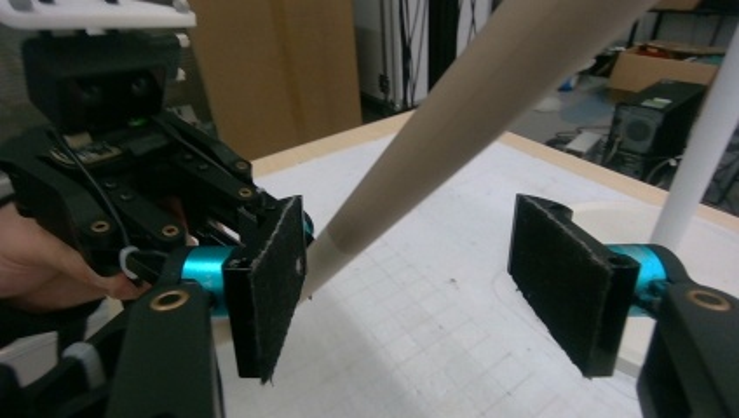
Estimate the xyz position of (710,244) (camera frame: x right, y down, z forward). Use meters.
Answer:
(0.300, 0.032, 0.331)

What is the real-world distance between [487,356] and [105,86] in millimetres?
274

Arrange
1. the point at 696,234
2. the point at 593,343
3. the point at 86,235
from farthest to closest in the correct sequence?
the point at 696,234 > the point at 86,235 > the point at 593,343

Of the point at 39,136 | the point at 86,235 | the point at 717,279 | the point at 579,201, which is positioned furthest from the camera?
the point at 579,201

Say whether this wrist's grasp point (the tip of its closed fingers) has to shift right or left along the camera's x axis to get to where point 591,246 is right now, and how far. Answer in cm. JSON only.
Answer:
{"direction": "right", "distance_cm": 3.3}

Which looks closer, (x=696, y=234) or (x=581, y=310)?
(x=581, y=310)

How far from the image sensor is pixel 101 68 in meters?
0.143

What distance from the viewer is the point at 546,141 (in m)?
2.034

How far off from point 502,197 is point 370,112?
81.12 inches

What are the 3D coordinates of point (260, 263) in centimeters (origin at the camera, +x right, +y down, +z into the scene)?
(-2.0, 1.0, 7.0)

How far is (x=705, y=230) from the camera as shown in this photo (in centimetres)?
34.5

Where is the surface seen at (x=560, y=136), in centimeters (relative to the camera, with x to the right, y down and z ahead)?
(103.6, -39.0, 204.8)

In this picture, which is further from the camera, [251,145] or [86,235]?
[251,145]

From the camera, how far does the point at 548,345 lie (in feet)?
0.901

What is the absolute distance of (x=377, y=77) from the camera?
7.458 feet

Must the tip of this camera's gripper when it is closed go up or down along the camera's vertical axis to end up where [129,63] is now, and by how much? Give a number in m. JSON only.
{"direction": "up", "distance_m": 0.064}

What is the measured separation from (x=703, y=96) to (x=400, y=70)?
131.5 cm

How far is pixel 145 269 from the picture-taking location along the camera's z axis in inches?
5.03

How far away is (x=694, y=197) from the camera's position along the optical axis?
26.5cm

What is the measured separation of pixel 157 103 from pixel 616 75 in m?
2.846

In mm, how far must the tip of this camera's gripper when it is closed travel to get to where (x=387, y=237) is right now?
282

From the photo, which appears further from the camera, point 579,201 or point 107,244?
point 579,201

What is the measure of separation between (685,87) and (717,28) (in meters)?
1.492

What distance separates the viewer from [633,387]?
0.244 m

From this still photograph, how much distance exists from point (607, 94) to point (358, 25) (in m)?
1.713

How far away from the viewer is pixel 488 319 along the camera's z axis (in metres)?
0.298

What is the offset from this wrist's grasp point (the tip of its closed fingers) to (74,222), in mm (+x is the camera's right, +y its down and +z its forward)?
(-109, -2, 16)
